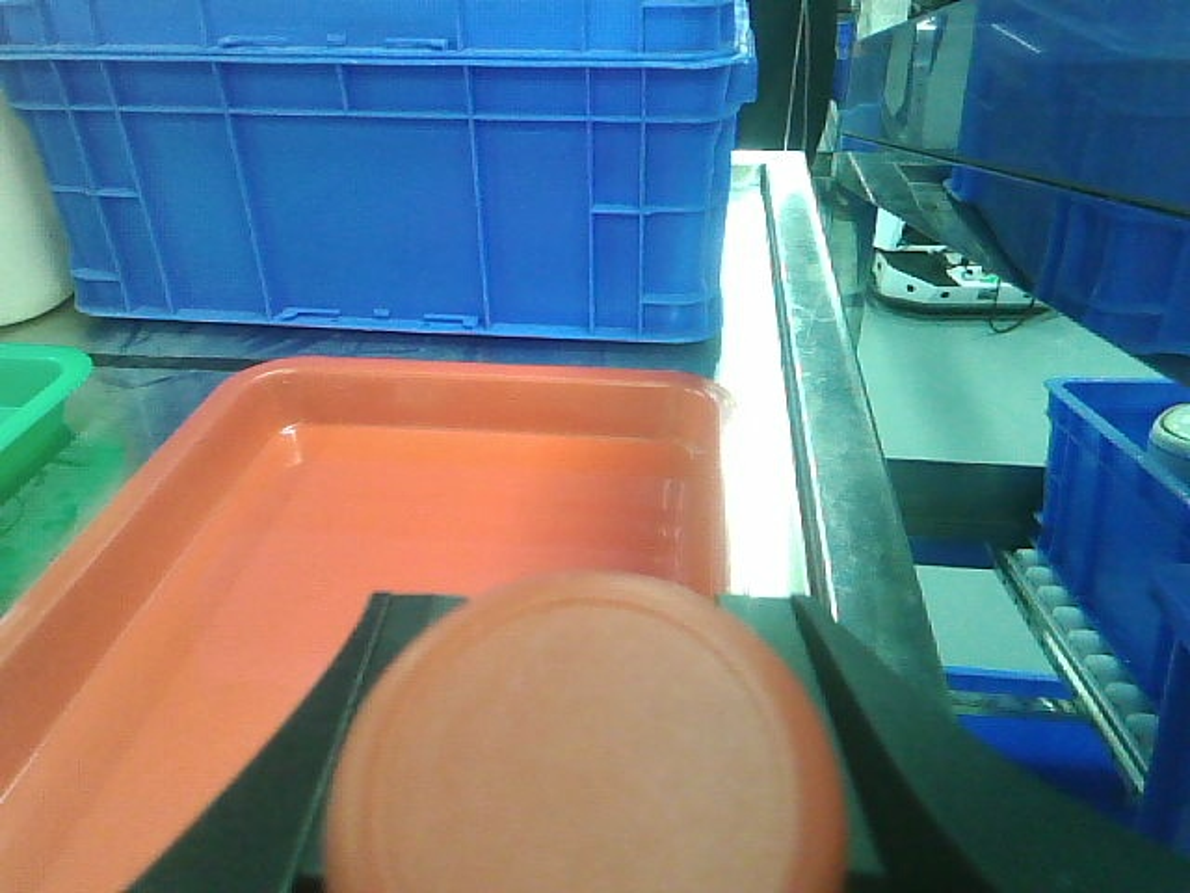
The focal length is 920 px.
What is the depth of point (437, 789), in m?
0.073
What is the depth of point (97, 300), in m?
0.585
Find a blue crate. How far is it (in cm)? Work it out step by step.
Location: (411, 190)
Endpoints: (59, 207), (730, 179)
Size in the image = √((730 - 59)² + (207 - 179)²) = 672 px
Physical size ≈ 40.0 cm
Depth = focal length × physical size / size in the image = 920 × 40.0 / 672 = 54.8 cm
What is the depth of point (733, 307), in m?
0.586
